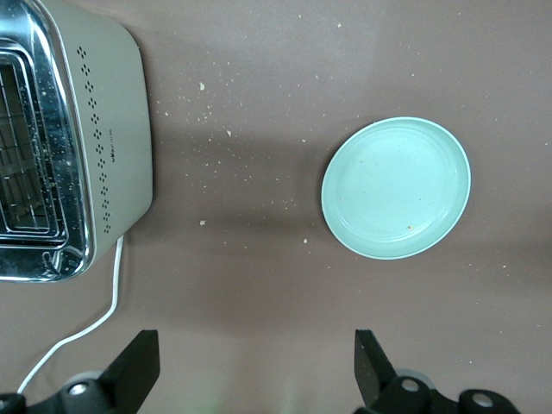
How far in front of the tool tip does the crumb-dotted blue plate at pixel (398, 181) sit along the tool axis, ignoring sideways offset (inches)? Roughly is fine. Number only.
12

How far is the toaster at pixel (75, 135) from the end of the gripper fingers (inches)? Roughly is fine. Number only.
9

For pointing straight at the crumb-dotted blue plate at pixel (398, 181), is the needed shift up or down in the camera frame?
up

In the left-right direction, how far is the crumb-dotted blue plate at pixel (398, 181) from the fingers (inches)? Roughly is fine. Number only. Use signs: + is right.
7

